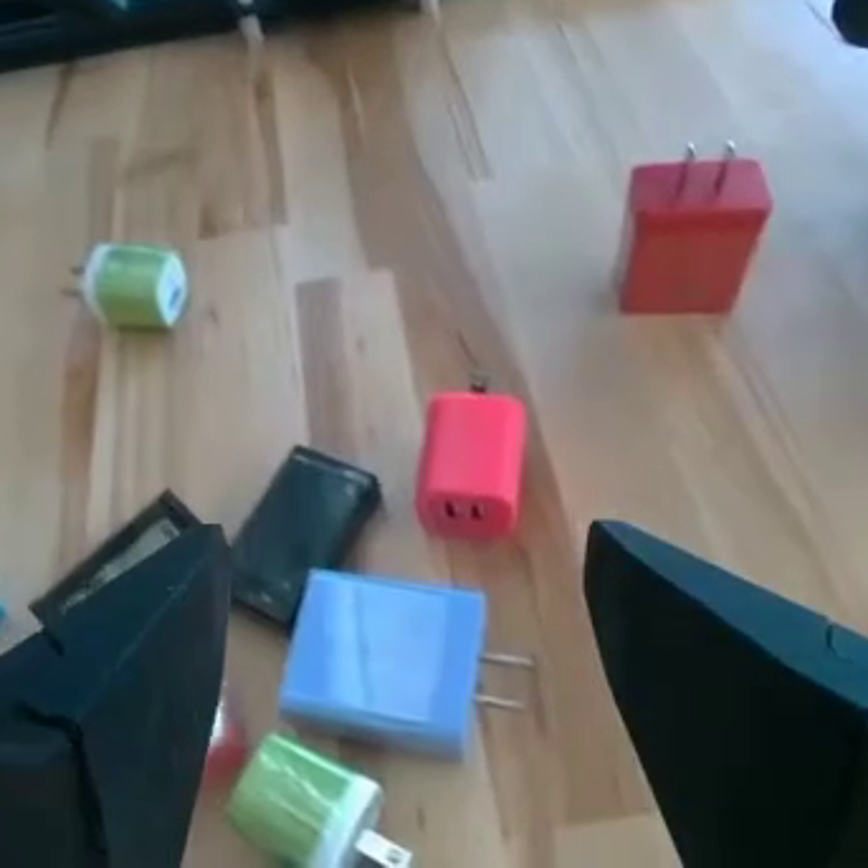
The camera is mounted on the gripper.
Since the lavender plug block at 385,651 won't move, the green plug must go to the right in the image to meet it.
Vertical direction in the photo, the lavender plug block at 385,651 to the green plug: up.
